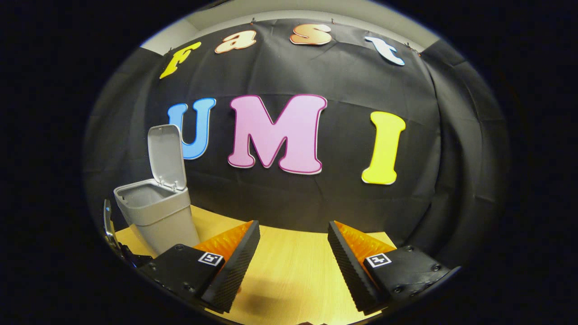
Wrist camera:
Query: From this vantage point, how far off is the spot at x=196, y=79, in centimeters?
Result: 45.1
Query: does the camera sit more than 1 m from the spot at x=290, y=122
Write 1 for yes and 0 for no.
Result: 0
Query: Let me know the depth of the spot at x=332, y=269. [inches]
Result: 14.3
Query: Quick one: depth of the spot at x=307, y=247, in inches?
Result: 19.8
